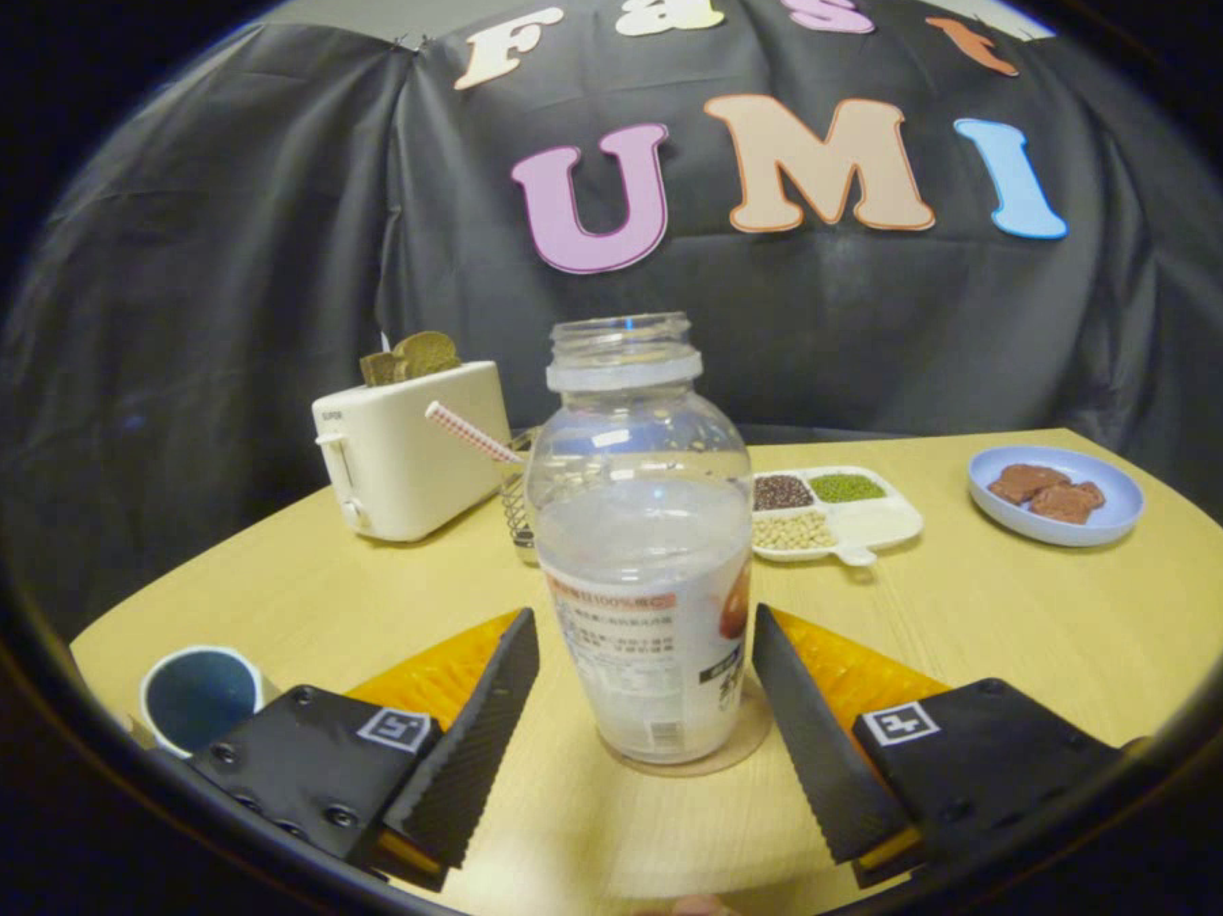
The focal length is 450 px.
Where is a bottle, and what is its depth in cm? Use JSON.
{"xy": [640, 466], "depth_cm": 9.9}
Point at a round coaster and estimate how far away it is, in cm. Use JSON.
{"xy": [755, 710], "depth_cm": 16.3}
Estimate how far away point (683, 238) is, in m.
0.64
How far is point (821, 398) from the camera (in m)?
0.66
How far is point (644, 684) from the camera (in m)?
0.11
